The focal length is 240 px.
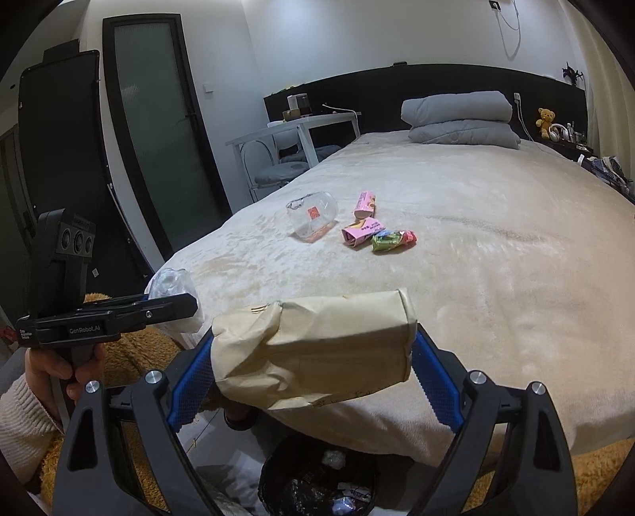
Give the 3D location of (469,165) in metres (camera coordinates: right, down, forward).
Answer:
(0.513, -0.324, 0.639)

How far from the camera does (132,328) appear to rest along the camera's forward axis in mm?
129

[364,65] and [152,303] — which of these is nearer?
[152,303]

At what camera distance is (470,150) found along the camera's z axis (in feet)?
2.816

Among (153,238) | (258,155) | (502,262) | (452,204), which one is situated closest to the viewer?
(502,262)

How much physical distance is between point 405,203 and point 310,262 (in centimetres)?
23.5

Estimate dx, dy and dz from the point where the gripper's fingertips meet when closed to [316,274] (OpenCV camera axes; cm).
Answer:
(0.1, -2.2, 21.1)

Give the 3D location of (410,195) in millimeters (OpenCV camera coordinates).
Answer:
(209, -149, 488)

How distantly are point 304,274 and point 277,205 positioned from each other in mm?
298

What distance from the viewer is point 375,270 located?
1.053ft

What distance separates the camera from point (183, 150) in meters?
1.414

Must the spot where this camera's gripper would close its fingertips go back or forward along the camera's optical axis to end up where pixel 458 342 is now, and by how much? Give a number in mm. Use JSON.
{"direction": "forward", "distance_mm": 73}

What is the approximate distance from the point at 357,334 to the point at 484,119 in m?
1.478

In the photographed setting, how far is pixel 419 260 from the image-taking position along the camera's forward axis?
12.36 inches

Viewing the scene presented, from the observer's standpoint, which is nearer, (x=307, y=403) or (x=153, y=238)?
(x=307, y=403)

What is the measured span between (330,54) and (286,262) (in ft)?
7.154

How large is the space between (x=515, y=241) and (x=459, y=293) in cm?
16.3

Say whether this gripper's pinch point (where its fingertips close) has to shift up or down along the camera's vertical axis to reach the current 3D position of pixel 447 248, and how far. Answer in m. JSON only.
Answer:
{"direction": "up", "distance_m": 0.058}

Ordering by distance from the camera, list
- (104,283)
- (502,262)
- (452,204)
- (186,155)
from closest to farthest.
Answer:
(502,262), (452,204), (104,283), (186,155)

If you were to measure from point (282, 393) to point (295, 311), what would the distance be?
3.7cm

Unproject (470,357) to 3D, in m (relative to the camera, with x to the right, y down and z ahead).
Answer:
(0.149, 0.090, 0.186)

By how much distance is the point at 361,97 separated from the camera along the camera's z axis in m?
1.650

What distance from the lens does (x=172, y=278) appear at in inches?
6.65

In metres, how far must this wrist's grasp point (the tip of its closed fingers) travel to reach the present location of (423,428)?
0.157

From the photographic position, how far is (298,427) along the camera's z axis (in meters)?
0.280

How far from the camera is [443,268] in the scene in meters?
0.289

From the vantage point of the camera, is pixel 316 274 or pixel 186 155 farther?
pixel 186 155
